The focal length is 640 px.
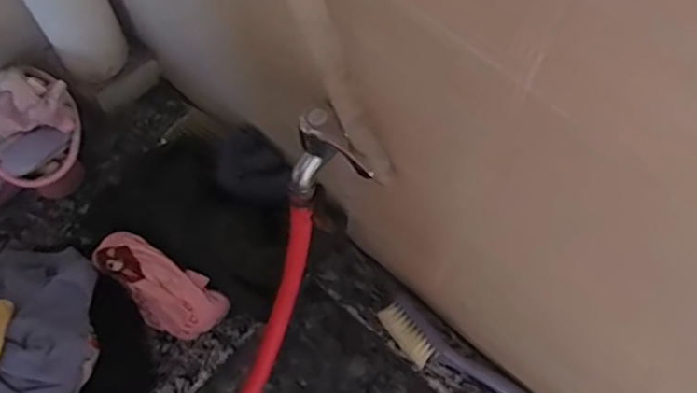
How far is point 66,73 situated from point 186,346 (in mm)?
335

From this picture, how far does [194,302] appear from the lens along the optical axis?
61.7 centimetres

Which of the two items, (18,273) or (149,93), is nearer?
(18,273)

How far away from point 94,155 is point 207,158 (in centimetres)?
20.6

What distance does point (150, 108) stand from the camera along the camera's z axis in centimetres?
78.5

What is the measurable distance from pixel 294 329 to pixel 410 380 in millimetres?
158

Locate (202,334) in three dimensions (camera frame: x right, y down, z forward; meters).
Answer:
(-0.151, 0.142, 0.659)

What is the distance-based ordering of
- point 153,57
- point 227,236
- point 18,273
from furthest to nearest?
1. point 153,57
2. point 227,236
3. point 18,273

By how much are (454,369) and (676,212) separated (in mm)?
263

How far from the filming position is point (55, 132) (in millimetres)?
683

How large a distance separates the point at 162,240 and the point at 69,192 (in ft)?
0.518

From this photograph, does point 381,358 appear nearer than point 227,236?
No

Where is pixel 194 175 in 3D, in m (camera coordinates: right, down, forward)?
(-0.158, -0.022, 0.658)

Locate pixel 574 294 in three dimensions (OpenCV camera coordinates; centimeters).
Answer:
(23.0, 10.0, 65.3)

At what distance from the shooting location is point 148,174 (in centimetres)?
66.1

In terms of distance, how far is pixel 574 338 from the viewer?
658 millimetres

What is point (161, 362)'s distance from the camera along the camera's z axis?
647mm

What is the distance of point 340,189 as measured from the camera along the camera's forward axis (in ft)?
2.060

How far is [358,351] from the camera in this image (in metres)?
0.811

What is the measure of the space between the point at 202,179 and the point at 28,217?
0.714 feet

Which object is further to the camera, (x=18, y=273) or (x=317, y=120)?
(x=18, y=273)

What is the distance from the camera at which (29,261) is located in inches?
22.73

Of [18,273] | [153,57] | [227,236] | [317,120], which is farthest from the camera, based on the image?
[153,57]
